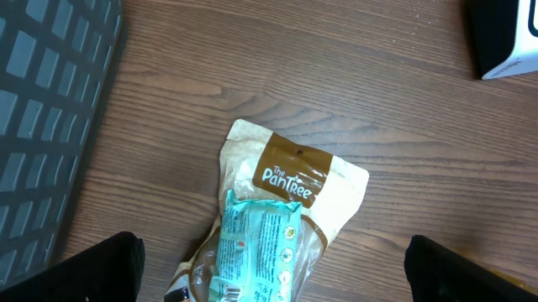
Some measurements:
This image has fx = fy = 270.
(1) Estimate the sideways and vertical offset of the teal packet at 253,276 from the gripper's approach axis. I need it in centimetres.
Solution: It's 1.5 cm to the left and 13.7 cm down.
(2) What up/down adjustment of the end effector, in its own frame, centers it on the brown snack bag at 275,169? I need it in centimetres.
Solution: You'd move 6.2 cm down.
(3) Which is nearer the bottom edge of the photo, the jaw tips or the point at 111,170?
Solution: The jaw tips are nearer the bottom of the photo than the point at 111,170.
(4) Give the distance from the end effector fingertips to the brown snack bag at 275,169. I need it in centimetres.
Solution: approx 17.7 cm
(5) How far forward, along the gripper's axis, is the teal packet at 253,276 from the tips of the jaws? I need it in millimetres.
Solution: 100 mm ahead.
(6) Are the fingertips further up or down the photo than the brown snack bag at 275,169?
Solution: The fingertips are further down in the photo.
